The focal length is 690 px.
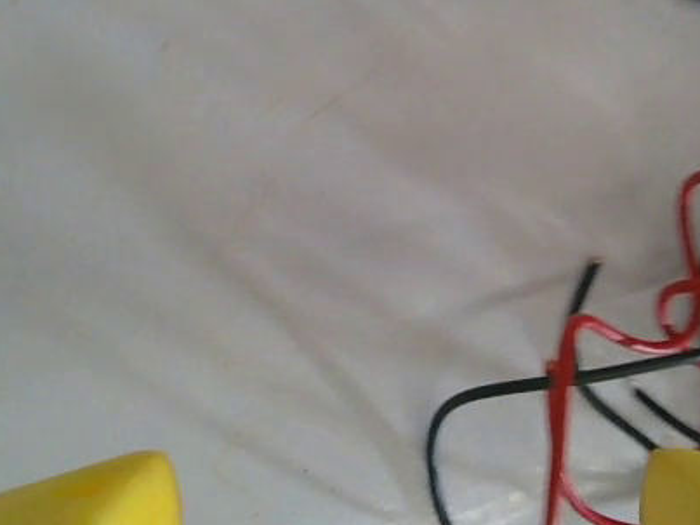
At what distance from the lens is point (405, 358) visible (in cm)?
19.4

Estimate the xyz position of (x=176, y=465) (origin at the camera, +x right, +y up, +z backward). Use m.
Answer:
(-0.048, -0.056, -0.195)

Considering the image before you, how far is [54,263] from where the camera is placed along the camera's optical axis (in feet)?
0.633

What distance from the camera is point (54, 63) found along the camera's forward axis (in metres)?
0.191

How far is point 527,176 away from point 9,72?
147 mm

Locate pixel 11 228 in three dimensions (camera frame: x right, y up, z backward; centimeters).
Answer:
(-9.2, 0.9, -19.3)

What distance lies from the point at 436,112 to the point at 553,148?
3.5 cm

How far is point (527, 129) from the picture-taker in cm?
19.2

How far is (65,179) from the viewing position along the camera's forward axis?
0.630 feet

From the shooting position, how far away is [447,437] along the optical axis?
0.640 ft

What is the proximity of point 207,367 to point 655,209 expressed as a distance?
136 mm

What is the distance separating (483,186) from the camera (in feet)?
0.632

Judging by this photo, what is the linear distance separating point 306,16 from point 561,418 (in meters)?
0.133

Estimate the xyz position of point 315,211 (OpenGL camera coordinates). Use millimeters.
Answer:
(-9, 14, -193)

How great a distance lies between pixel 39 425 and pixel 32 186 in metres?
0.065

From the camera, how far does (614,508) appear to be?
19.6cm

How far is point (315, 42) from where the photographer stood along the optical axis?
191 mm
